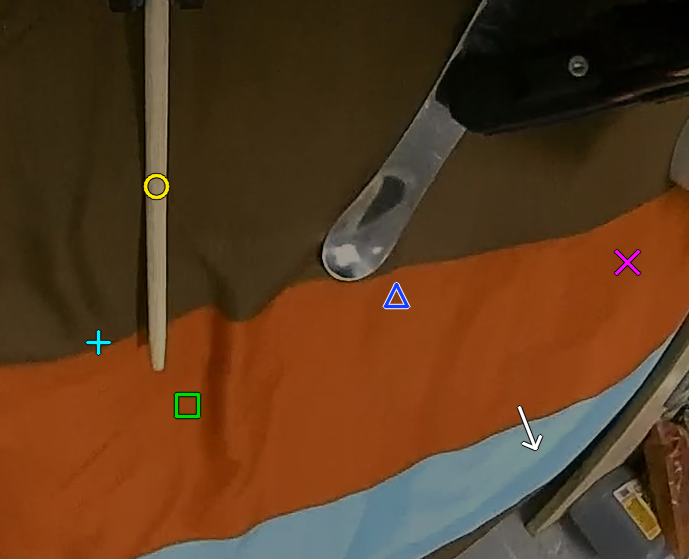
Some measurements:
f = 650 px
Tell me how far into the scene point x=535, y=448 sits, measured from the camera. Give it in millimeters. 420
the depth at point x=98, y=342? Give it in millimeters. 173
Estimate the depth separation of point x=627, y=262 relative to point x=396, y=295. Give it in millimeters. 101
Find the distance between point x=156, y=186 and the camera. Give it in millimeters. 143
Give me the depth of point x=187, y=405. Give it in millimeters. 216
